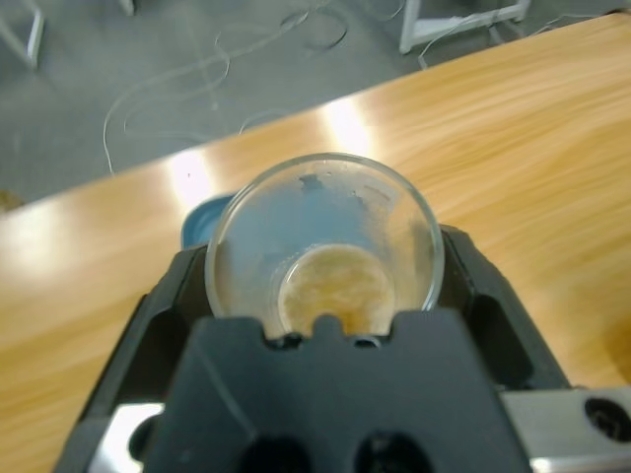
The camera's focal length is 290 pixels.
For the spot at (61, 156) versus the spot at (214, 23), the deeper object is the spot at (214, 23).
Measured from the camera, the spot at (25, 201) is 1.34 m away.
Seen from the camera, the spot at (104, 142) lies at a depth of 1.46 m.
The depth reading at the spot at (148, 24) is 1.94 m.
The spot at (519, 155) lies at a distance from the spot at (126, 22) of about 2.77 m.
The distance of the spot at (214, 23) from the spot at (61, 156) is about 1.23 m.
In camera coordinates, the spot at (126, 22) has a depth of 1.99 m.
